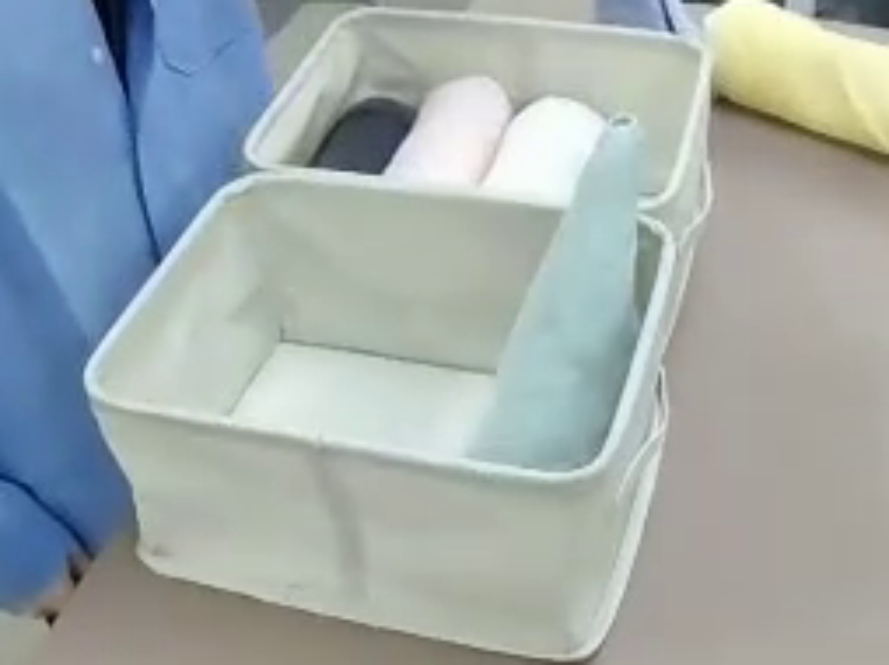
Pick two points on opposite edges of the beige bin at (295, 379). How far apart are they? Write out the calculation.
Actual size: about 26.2 cm
Opposite edges: (343, 618), (410, 189)
Size in pixels = sqrt((410 - 343)^2 + (618 - 189)^2) = 434 px
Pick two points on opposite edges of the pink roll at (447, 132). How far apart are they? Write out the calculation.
Actual size: about 6.3 cm
Opposite edges: (418, 118), (496, 157)
Size in pixels = sqrt((496 - 418)^2 + (157 - 118)^2) = 87 px
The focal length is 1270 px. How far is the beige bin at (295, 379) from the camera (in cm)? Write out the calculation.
Distance = focal length * actual size / size in pixels = 1270 * 26.2 / 434 = 76.7 cm
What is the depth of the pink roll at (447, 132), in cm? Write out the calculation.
Distance = focal length * actual size / size in pixels = 1270 * 6.3 / 87 = 92.0 cm
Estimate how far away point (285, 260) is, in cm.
82.4
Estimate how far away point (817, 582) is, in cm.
67.5
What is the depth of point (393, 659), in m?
0.676
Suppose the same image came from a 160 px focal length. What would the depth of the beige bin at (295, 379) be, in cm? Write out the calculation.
Distance = focal length * actual size / size in pixels = 160 * 26.2 / 434 = 9.7 cm
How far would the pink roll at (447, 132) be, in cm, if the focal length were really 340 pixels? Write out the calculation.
Distance = focal length * actual size / size in pixels = 340 * 6.3 / 87 = 24.6 cm
